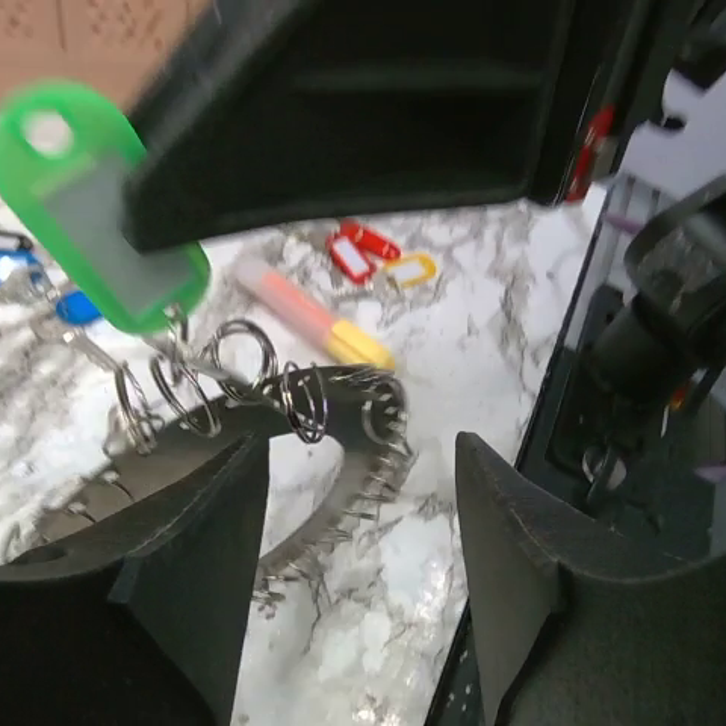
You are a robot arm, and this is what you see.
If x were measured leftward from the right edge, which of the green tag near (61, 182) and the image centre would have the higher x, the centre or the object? the object
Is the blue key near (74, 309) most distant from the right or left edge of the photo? right
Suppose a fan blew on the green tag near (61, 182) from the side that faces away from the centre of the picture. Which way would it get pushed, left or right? right
